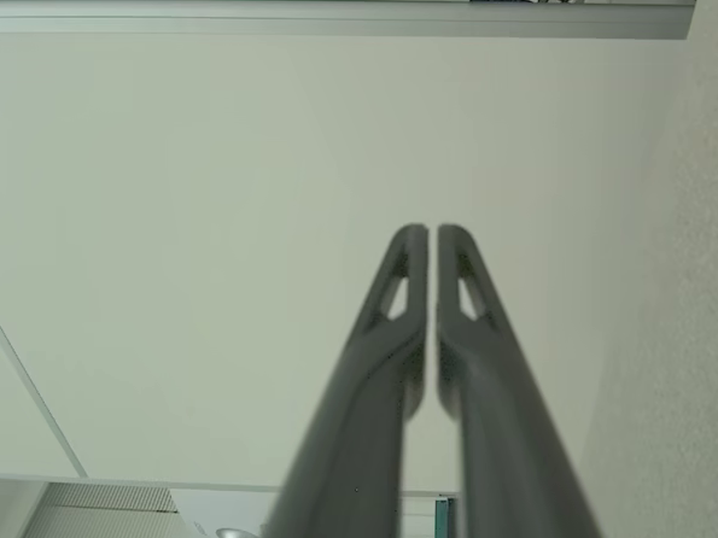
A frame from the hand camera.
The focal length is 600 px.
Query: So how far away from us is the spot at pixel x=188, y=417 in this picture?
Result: 118.4 centimeters.
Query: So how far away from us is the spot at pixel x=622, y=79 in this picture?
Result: 63.0 centimeters.
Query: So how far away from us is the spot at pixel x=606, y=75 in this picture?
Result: 63.1 centimeters.
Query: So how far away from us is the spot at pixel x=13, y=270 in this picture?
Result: 97.9 centimeters.
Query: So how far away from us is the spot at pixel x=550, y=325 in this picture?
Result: 89.2 centimeters.
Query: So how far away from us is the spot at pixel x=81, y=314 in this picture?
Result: 102.5 centimeters.
